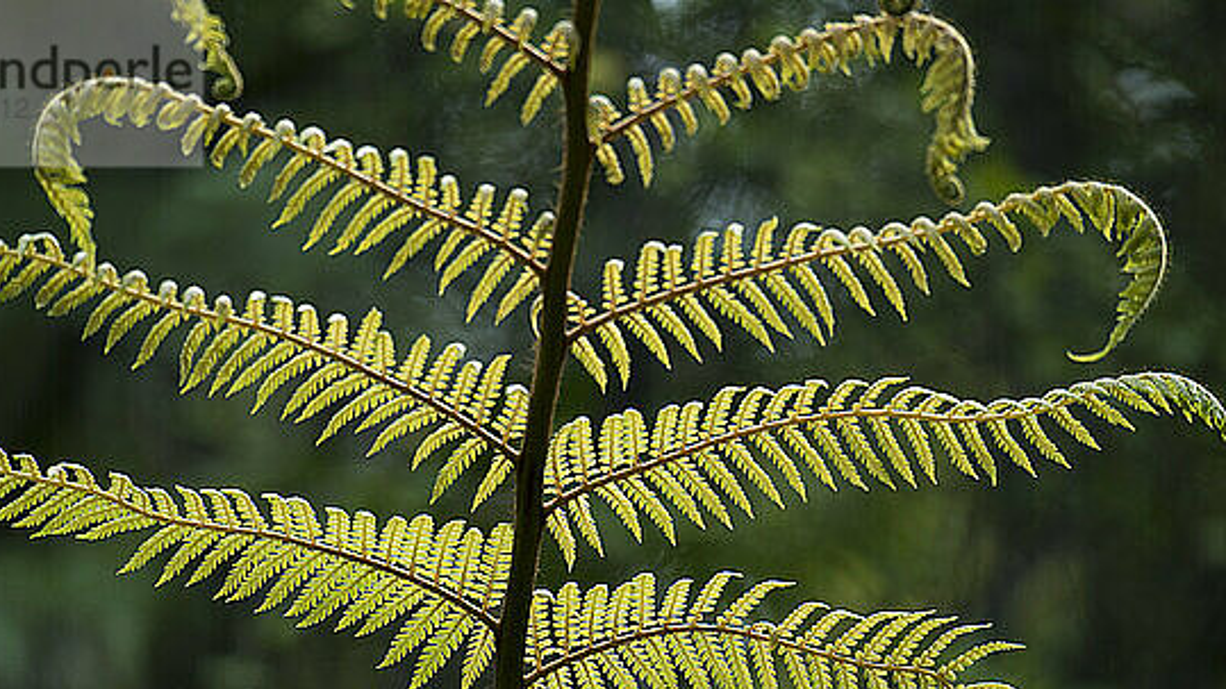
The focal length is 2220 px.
The camera is separated from the fern leaflet at pixel x=824, y=442 by 104cm.
Pixel x=638, y=669 is at a depth of 109cm.
The overlapping frond at pixel x=251, y=353 appears at a camera distance of 101cm.
The z-distance from the camera to pixel x=390, y=194 is 99cm.
The camera's distance to pixel x=267, y=364 comes out to 103cm.
